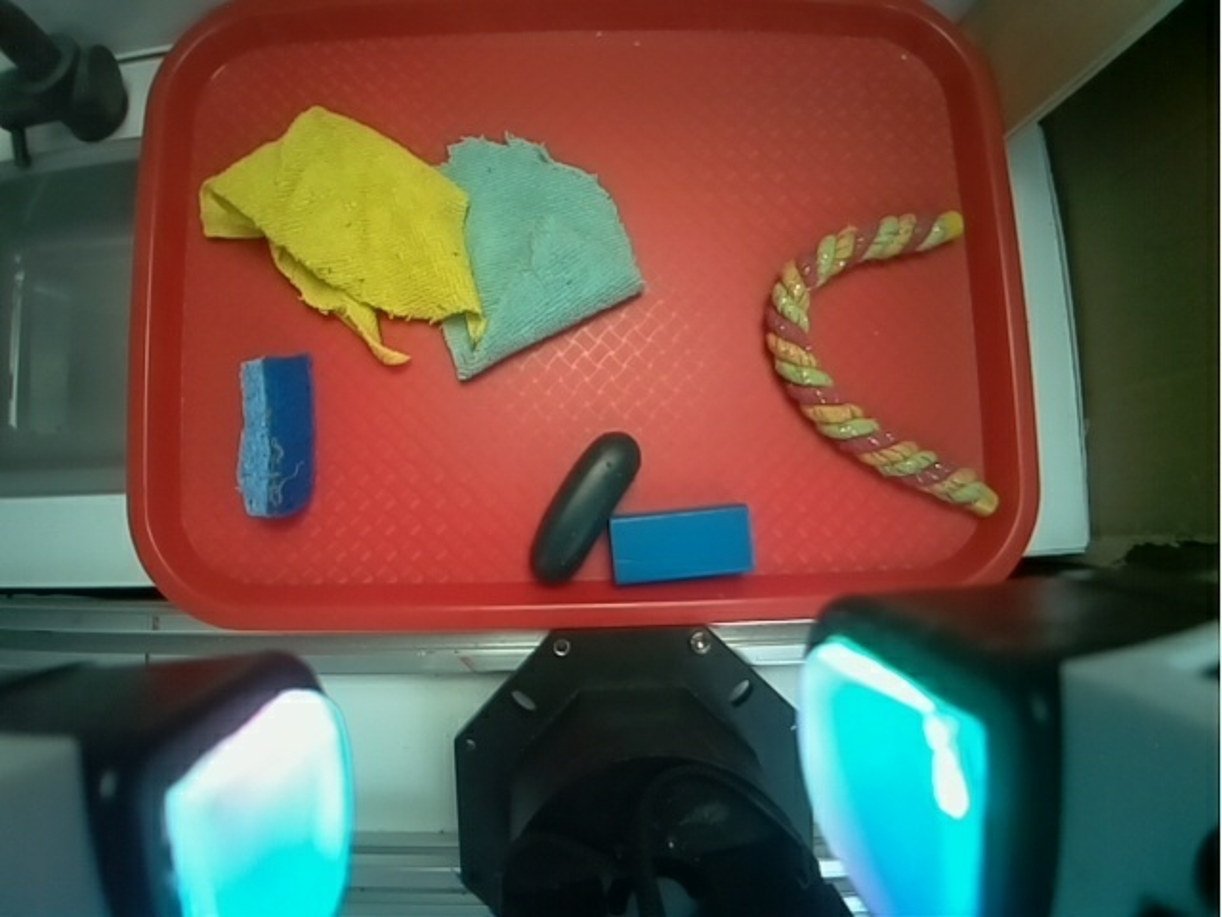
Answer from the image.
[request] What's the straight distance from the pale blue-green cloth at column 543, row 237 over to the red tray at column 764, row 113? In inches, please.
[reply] about 4.8 in
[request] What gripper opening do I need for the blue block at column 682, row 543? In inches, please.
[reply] about 1.1 in
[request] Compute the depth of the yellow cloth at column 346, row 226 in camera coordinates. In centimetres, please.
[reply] about 26.3 cm
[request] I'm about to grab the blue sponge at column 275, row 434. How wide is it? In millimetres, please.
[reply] about 29 mm
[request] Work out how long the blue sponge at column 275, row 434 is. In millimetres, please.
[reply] about 68 mm
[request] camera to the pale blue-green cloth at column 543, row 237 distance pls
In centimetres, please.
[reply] about 27.6 cm
